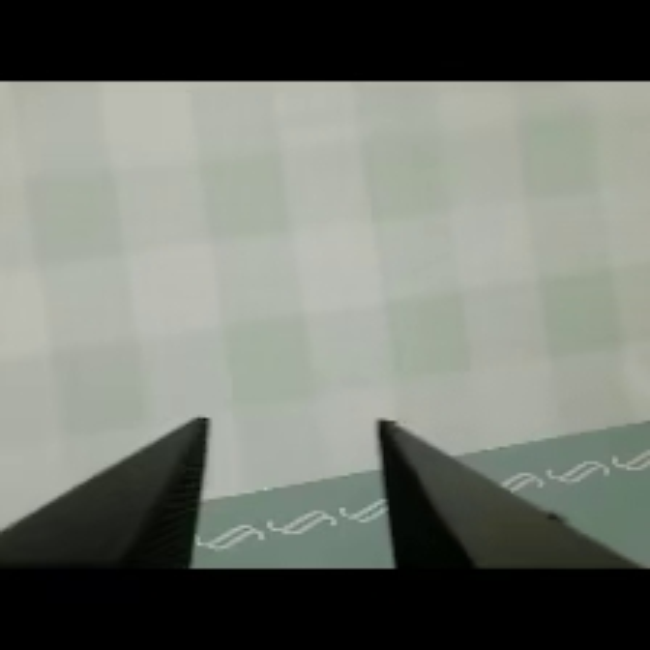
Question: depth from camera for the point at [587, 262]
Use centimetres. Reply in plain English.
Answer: From the lens, the point at [587, 262] is about 34.4 centimetres away.

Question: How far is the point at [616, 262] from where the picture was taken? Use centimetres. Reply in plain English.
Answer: The camera sees the point at [616, 262] at a depth of 34.6 centimetres.

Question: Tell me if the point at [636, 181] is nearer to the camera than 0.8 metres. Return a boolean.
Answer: true

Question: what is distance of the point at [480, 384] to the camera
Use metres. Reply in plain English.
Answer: The camera sees the point at [480, 384] at a depth of 0.337 metres.

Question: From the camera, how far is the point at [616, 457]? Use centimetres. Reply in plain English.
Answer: Measured from the camera, the point at [616, 457] is 34.4 centimetres away.

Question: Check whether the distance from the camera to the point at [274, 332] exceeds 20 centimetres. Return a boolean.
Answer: true

